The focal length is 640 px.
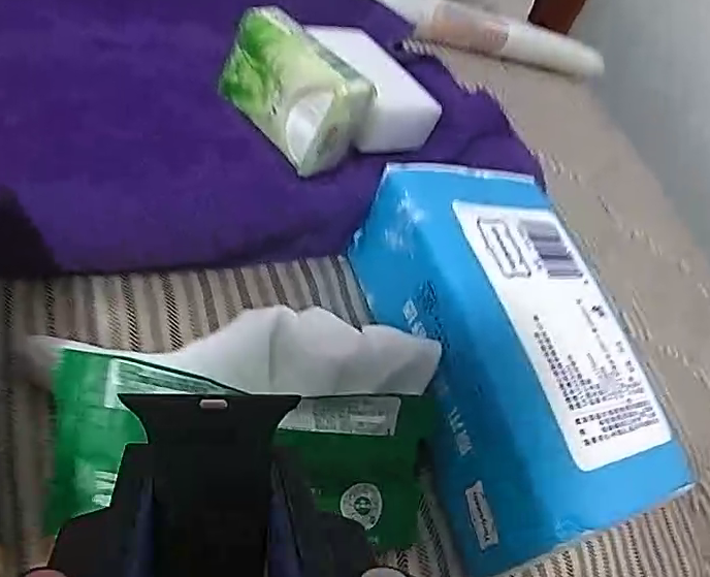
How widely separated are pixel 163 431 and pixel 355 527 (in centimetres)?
3.8

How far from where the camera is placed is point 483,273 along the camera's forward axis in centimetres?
23.2

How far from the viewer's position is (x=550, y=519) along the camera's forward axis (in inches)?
7.16

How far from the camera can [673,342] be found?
1.251 feet

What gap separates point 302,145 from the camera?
0.297m

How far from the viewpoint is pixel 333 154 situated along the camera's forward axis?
299mm

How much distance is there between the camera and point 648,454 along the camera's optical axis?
0.212 metres

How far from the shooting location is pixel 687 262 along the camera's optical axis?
46.3cm

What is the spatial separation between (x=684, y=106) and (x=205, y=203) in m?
0.606

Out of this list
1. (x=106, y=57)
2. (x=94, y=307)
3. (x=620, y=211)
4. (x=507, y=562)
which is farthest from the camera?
(x=620, y=211)

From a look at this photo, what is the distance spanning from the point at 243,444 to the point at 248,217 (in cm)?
14.3

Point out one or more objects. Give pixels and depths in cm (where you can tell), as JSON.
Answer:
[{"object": "small green tissue pack", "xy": [293, 93], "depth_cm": 28.8}, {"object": "purple towel", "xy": [118, 145], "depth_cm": 27.1}, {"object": "white block", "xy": [386, 93]}, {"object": "green wipes pack", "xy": [358, 463], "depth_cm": 20.7}, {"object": "blue tissue pack", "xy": [520, 351], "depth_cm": 21.4}]

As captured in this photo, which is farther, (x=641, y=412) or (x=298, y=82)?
(x=298, y=82)

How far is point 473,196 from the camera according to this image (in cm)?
25.8

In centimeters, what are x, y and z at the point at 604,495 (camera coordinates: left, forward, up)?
(-8.5, 19.1, -6.6)

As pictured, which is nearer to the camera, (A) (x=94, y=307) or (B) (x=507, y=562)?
(B) (x=507, y=562)

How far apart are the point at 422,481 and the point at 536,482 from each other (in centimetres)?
5.8

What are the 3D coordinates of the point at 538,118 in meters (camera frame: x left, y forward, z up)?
(-0.154, 0.492, 0.136)
